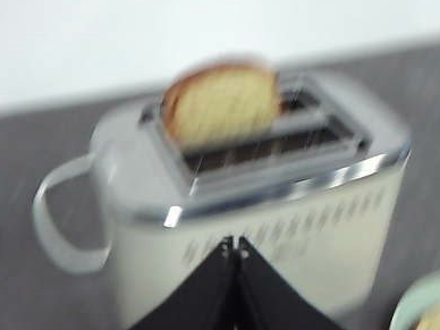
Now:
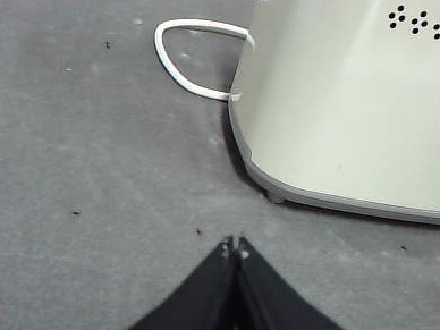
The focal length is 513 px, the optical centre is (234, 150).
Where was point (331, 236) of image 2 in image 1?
out of view
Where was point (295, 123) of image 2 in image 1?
hidden
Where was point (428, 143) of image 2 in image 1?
hidden
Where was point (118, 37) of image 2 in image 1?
[3, 229]
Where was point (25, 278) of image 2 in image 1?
out of view
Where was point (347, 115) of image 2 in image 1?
hidden
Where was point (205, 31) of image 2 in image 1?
[81, 175]
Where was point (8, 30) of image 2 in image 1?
out of view
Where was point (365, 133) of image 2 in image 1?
hidden
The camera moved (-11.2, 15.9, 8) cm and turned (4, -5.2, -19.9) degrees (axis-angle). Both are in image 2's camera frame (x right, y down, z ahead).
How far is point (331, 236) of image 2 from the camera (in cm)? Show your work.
Same point in image 1: out of view, so can't triangulate
Estimated depth ≈ 34.6 cm
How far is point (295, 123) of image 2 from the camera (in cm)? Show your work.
Same point in image 1: hidden, so can't triangulate
Estimated depth ≈ 32.1 cm
